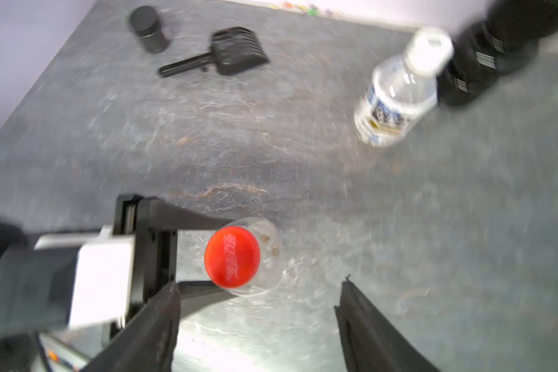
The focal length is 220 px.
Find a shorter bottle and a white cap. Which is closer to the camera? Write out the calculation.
Shorter bottle: pixel (399, 98), depth ~ 22.1 cm
White cap: pixel (428, 54), depth ~ 19.0 cm
Comparison: 19.0 < 22.1
Answer: white cap
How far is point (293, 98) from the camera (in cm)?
43.8
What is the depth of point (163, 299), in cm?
8.5
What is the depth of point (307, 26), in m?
0.502
